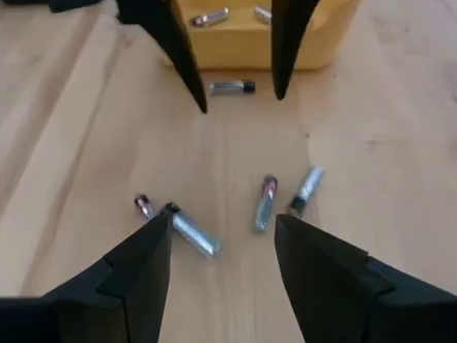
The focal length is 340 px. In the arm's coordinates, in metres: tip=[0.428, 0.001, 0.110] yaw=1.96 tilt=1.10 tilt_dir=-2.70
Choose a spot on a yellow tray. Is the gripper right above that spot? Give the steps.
Yellow tray: at (229, 44)
Spot straight below the gripper: (229, 332)
Error right in the picture ≈ 0.017 m
Error up in the picture ≈ 0.229 m
Picture right, in the arm's axes = (cos(yaw), sin(yaw)) = (cos(1.96), sin(1.96)) = (-0.379, 0.925)
Picture up, in the arm's axes = (-sin(yaw), cos(yaw)) = (-0.925, -0.379)
Move = error right · picture right + error up · picture up = 0.017 · (-0.379, 0.925) + 0.229 · (-0.925, -0.379) = (-0.218, -0.071) m
Goal = tip + move = (0.428, 0.001) + (-0.218, -0.071) = (0.210, -0.070) m
Length of the move = √((-0.218)² + (-0.071)²) = 0.229 m
Lined up (within 0.02 m)? 0.229 ≥ 0.02, so no
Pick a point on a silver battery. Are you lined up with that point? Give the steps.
Silver battery: at (213, 18)
Spot straight below the gripper: (229, 332)
Error right in the picture ≈ 0.006 m (measured parallel to the ground, though from here the point appears left of the landing spot)
Error up in the picture ≈ 0.327 m
Picture right, in the arm's axes = (cos(yaw), sin(yaw)) = (cos(1.96), sin(1.96)) = (-0.379, 0.925)
Picture up, in the arm's axes = (-sin(yaw), cos(yaw)) = (-0.925, -0.379)
Move = error right · picture right + error up · picture up = 0.006 · (-0.379, 0.925) + 0.327 · (-0.925, -0.379) = (-0.305, -0.118) m
Goal = tip + move = (0.428, 0.001) + (-0.305, -0.118) = (0.123, -0.117) m
Length of the move = √((-0.305)² + (-0.118)²) = 0.327 m
Lined up (within 0.02 m)? 0.327 ≥ 0.02, so no
